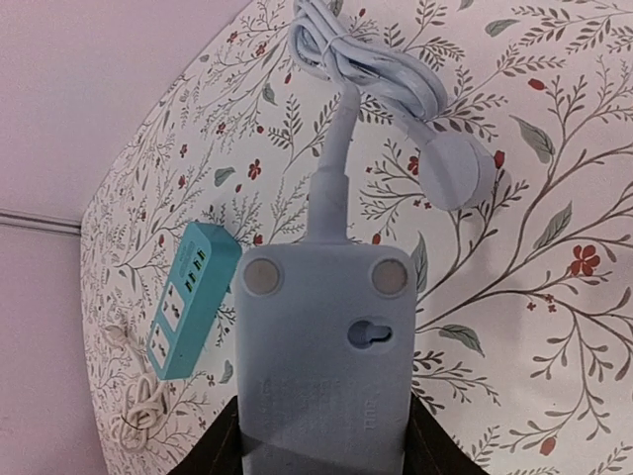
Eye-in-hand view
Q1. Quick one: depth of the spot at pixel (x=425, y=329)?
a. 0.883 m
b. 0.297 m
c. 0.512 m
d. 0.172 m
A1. d

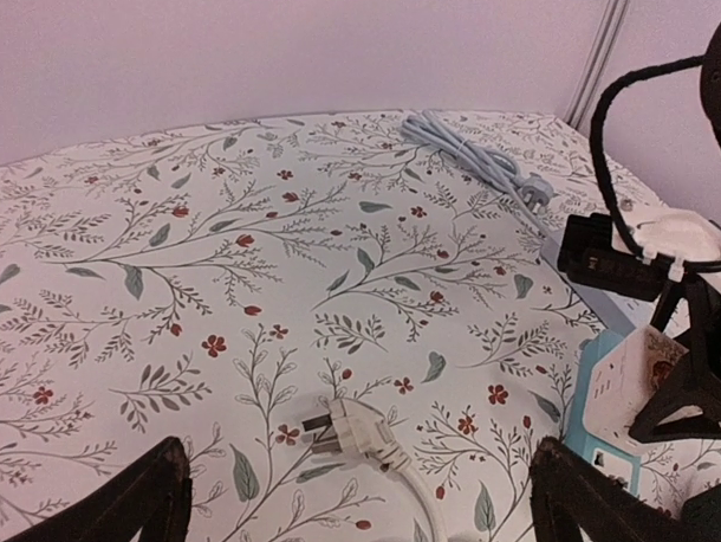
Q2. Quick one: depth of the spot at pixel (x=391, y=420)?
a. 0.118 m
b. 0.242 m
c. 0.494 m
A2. b

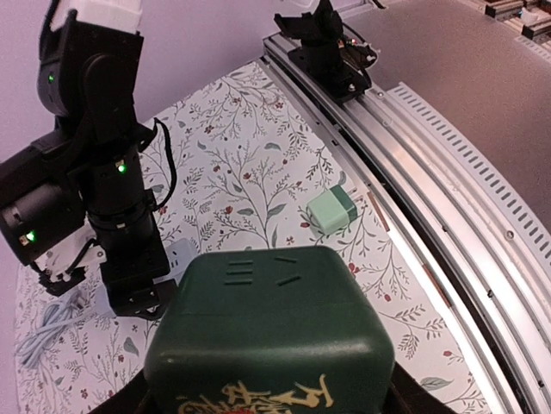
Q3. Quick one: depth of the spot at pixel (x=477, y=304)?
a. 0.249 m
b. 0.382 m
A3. a

